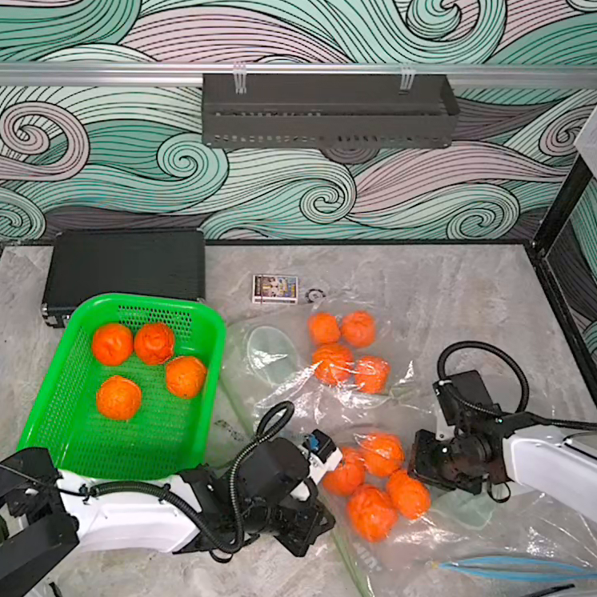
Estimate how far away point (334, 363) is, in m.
0.97
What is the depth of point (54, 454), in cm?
90.5
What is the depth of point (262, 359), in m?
1.01
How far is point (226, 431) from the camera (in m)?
0.96
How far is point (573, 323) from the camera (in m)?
1.16
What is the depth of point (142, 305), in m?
1.02
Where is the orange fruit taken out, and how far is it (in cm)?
(114, 342), 98.7 cm
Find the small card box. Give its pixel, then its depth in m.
(267, 289), 1.135 m
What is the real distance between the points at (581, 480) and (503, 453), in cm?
12.3
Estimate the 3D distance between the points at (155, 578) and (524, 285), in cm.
88.2
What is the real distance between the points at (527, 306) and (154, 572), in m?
0.84
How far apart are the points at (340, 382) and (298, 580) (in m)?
0.31
